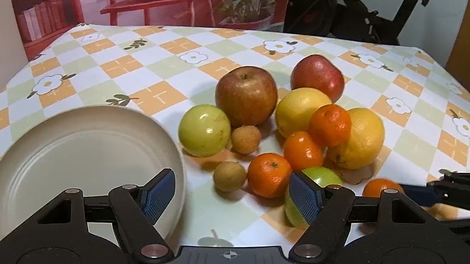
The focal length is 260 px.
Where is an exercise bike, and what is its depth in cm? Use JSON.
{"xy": [314, 12], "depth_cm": 130.5}
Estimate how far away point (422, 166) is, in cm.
23.7
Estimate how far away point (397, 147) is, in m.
0.26
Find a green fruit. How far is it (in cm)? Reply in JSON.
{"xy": [204, 129], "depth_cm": 22.2}
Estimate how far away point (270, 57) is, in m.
0.42
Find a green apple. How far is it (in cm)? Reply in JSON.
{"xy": [322, 175], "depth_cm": 18.1}
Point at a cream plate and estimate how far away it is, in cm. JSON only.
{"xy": [95, 150], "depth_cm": 23.3}
